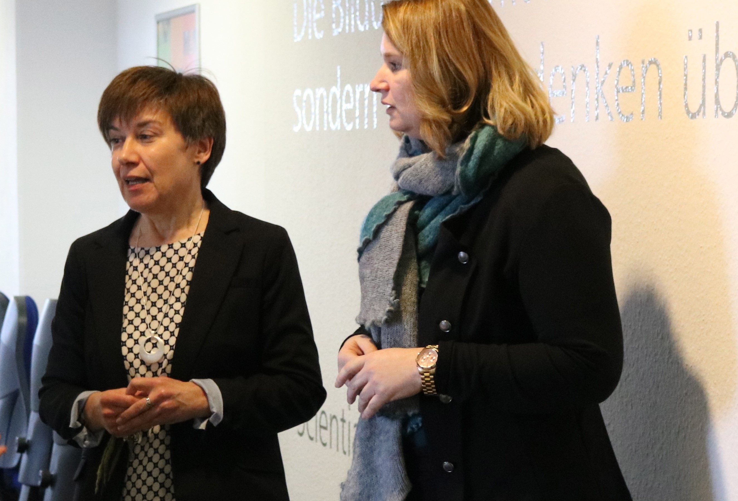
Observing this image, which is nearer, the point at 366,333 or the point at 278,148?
the point at 366,333

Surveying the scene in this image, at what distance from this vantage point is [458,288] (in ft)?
6.29

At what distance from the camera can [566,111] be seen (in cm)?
238

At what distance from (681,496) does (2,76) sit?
13.1 ft

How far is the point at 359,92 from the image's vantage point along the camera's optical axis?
124 inches

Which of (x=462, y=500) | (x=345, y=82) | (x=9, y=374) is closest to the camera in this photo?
(x=462, y=500)

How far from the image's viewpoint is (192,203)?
7.26 feet

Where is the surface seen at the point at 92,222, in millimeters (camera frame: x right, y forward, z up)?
(-1099, 5236, 112)

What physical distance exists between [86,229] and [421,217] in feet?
11.3

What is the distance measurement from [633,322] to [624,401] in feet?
0.45

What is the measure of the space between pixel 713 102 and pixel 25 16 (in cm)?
367

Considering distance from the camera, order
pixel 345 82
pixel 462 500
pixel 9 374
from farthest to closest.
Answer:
pixel 9 374 > pixel 345 82 > pixel 462 500

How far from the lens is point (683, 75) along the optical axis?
6.81 ft

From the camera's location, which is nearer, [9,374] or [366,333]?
[366,333]

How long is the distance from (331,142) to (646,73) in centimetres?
128

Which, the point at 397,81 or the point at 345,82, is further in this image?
the point at 345,82

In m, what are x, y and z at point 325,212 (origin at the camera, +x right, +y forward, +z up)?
(-0.11, 3.38, 0.10)

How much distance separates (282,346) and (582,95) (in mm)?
683

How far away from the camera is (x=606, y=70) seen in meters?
2.26

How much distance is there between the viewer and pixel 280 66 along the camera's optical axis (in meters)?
3.61

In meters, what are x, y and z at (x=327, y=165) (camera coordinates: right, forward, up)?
(-0.10, 3.35, 0.21)

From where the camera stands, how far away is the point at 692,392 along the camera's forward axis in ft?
6.82

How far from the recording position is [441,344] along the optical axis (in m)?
1.87
